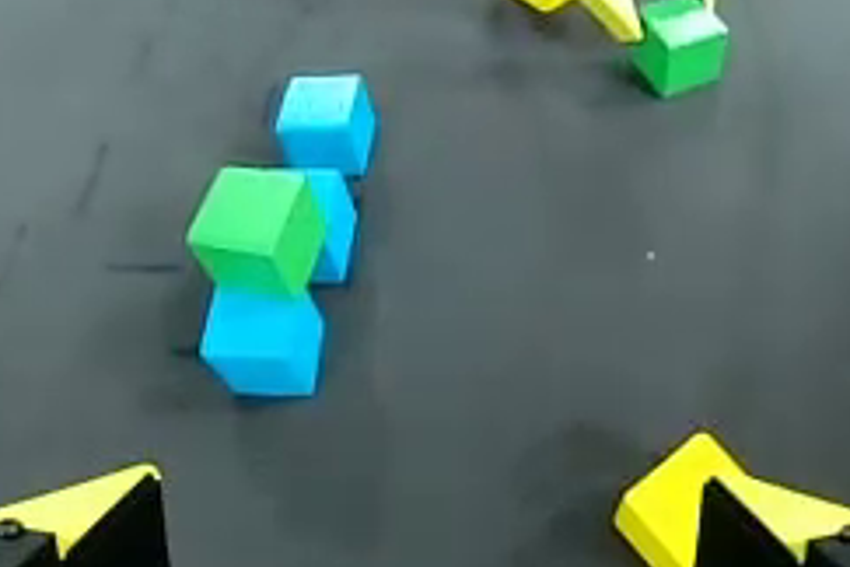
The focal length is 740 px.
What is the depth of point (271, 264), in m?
0.211
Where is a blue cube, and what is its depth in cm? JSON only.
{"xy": [260, 337], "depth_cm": 22.3}
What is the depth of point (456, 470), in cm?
22.0
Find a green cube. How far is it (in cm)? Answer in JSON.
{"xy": [260, 229], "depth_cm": 21.3}
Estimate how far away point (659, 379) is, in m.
0.228
